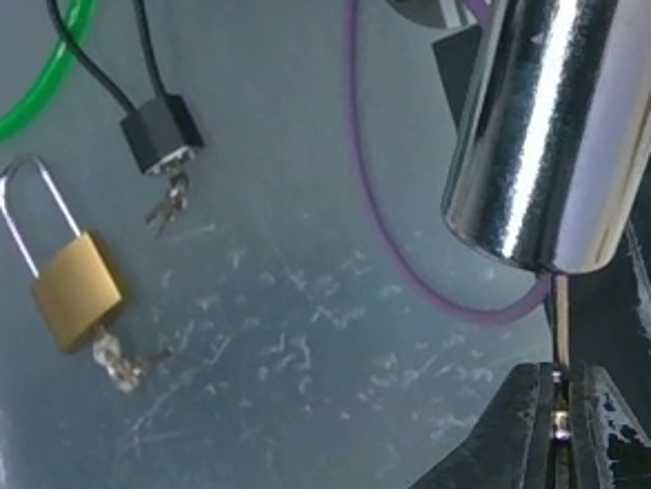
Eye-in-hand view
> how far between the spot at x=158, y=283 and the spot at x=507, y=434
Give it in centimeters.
46.7 centimeters.
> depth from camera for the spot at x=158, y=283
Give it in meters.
0.561 meters.
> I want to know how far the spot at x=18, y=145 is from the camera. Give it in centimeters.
61.9 centimeters.
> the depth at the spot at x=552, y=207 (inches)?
4.4 inches.
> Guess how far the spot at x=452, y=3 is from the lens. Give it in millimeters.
446 millimeters.
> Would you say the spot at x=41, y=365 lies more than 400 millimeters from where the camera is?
Yes.
